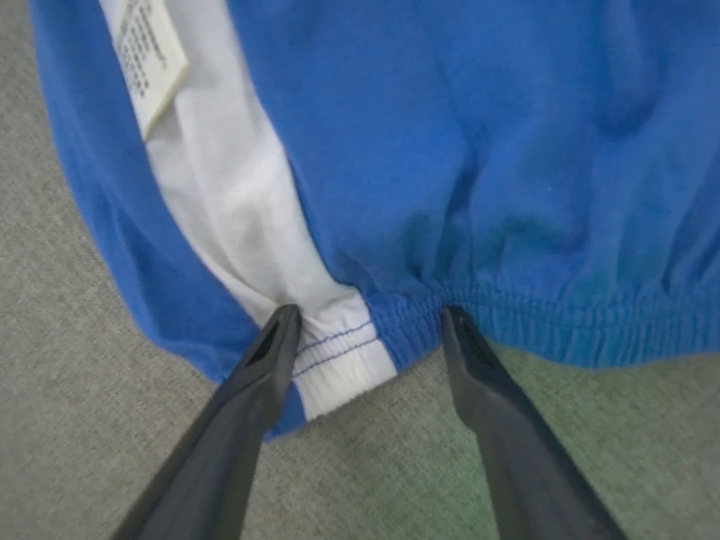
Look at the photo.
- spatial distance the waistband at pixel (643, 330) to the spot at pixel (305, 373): 8 cm
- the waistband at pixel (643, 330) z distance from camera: 9 cm
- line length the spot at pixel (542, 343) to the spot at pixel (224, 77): 10 cm
